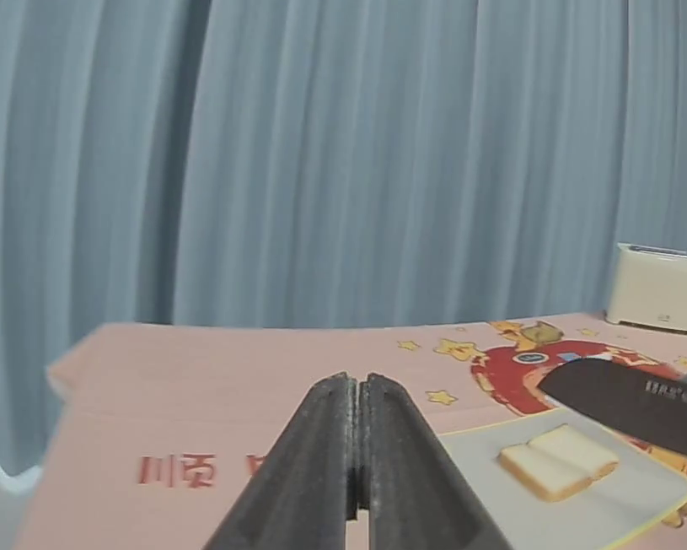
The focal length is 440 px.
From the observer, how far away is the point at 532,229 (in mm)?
1476

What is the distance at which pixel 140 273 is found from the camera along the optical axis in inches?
41.24

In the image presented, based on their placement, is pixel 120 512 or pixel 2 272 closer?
pixel 120 512

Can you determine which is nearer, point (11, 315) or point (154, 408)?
point (154, 408)

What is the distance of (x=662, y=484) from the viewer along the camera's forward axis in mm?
370

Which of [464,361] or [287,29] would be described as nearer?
[464,361]

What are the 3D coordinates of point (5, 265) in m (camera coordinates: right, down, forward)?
(-0.855, 0.021, 0.963)

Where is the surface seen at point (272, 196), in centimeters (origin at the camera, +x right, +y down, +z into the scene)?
(-18.3, -20.0, 111.4)

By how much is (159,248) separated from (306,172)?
1.420 feet

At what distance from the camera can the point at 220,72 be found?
38.17 inches

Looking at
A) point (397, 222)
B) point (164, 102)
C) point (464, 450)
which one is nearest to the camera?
point (464, 450)

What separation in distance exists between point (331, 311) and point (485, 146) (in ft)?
2.294

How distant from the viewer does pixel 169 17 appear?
2.890ft

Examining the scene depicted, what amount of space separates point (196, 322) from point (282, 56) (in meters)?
0.729

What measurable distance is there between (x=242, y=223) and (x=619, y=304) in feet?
2.967

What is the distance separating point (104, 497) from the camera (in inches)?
12.38

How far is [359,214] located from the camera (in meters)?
1.217

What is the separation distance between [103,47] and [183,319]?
2.315 ft

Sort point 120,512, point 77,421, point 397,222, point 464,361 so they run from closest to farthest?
point 120,512
point 77,421
point 464,361
point 397,222

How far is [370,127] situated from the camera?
1.159 meters

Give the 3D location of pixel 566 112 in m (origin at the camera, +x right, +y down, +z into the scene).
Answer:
(0.794, -0.539, 1.365)

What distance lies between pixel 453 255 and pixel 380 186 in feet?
1.056

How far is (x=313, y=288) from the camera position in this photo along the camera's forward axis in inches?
49.05
